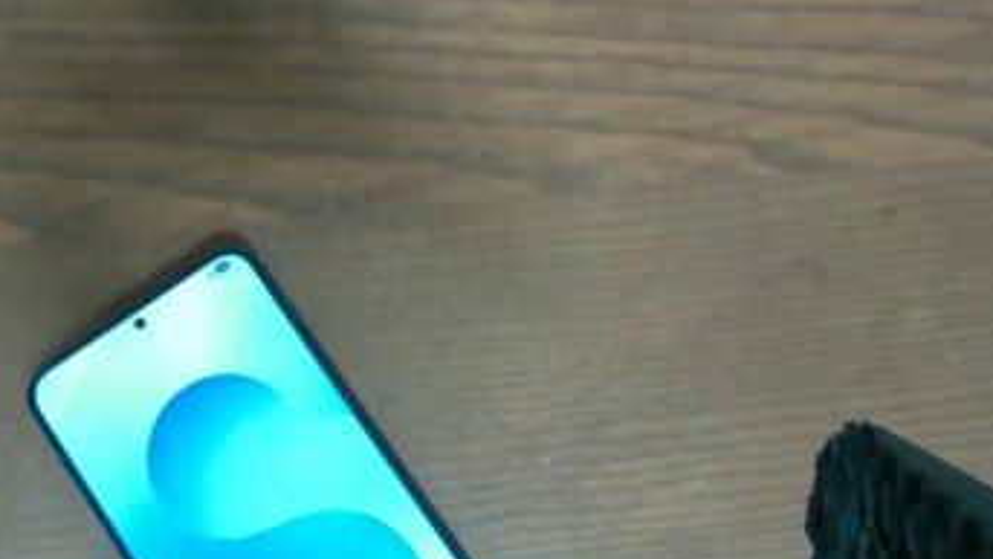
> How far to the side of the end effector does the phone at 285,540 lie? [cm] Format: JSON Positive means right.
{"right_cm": -2.4}
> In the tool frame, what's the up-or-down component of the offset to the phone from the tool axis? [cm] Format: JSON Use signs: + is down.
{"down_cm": 14.0}
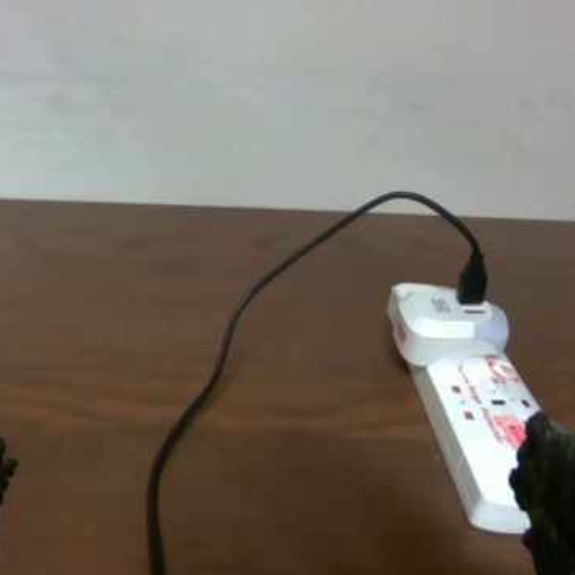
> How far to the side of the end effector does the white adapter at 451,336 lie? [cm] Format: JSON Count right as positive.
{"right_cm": 12.9}
